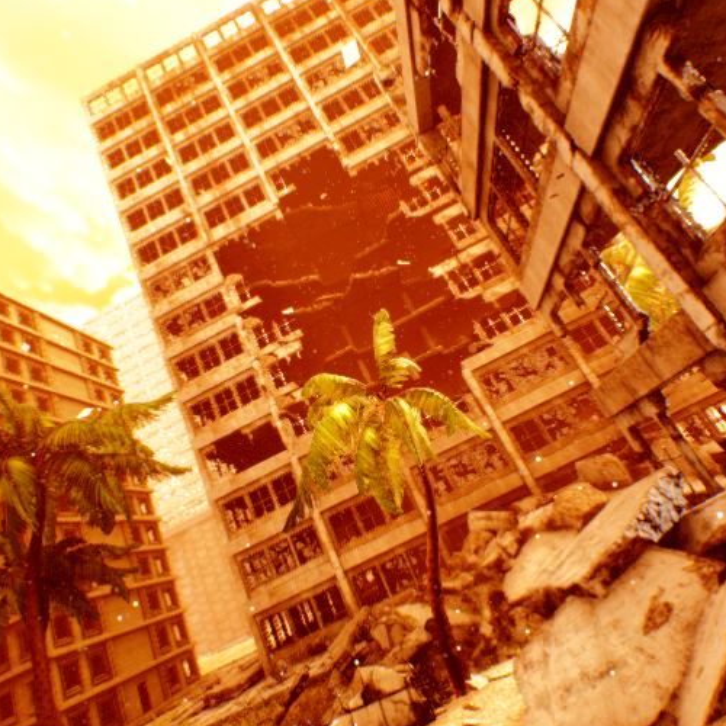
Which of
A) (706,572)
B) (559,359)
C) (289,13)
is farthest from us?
(289,13)

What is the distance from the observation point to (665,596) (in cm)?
583

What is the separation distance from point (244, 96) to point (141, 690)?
46429 millimetres

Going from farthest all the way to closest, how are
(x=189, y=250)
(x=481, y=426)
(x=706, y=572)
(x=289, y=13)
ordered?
(x=289, y=13)
(x=189, y=250)
(x=481, y=426)
(x=706, y=572)

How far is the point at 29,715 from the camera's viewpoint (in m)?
28.0

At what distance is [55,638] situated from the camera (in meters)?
29.8

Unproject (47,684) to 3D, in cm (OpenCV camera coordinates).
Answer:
(-770, 785, 1093)

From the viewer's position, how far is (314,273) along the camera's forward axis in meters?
35.9

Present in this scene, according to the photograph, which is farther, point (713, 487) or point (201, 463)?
point (201, 463)

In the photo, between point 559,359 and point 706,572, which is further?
point 559,359

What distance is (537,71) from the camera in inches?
278

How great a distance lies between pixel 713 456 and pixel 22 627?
131ft

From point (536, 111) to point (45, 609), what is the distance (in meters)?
17.4

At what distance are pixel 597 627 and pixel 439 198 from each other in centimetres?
2819

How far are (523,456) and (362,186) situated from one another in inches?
805

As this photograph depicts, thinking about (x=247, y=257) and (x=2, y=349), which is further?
(x=2, y=349)

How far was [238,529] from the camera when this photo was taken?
23767mm

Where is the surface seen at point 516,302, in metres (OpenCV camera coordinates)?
(9.03, -3.51, 27.73)

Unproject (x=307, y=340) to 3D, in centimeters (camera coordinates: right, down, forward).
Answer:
(-407, -157, 3372)

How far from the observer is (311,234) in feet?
110

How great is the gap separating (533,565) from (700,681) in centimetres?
1135

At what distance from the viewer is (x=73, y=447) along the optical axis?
48.3 ft

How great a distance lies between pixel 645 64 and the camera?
5.16 m
